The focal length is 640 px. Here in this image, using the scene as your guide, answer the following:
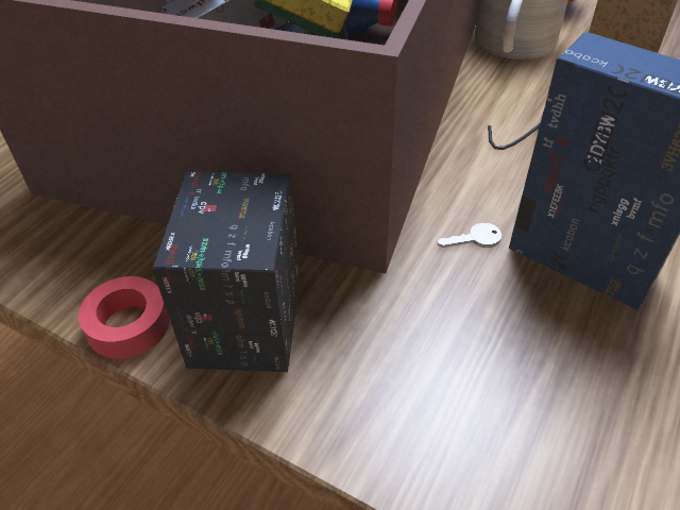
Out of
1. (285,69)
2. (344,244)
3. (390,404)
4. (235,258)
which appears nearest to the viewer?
(235,258)

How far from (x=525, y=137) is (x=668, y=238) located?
20.4 centimetres

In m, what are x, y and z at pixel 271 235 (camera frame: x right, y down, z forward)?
(-0.037, -0.011, 0.348)

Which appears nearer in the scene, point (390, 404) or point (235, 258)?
point (235, 258)

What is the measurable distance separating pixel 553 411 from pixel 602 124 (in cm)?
17.0

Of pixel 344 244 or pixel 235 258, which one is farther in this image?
pixel 344 244

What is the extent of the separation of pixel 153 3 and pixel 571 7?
46.2cm

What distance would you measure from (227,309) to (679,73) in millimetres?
278

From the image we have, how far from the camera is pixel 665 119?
339 millimetres

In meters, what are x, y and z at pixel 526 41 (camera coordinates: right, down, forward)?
(0.187, -0.214, 0.639)

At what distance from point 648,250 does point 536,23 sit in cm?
32.3

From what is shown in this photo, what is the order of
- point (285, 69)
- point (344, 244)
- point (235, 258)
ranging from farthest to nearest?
point (344, 244) → point (285, 69) → point (235, 258)

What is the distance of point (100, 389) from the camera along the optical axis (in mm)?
1334

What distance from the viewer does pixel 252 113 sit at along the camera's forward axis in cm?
38.8

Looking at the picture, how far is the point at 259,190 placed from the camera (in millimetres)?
373

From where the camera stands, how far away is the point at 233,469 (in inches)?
47.63

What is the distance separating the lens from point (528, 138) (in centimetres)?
56.1

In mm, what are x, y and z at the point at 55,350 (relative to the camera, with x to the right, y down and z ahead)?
(-197, 66, 440)

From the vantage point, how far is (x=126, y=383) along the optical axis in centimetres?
40.8

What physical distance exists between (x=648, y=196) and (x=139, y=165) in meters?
0.34

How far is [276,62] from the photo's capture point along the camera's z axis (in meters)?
0.36

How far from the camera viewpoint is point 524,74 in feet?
2.08
